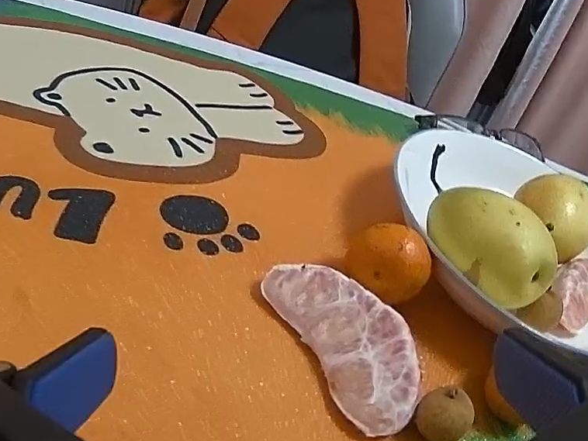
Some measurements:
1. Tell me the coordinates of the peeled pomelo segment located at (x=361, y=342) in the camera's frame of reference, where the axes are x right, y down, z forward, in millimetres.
[24, 65, 250]
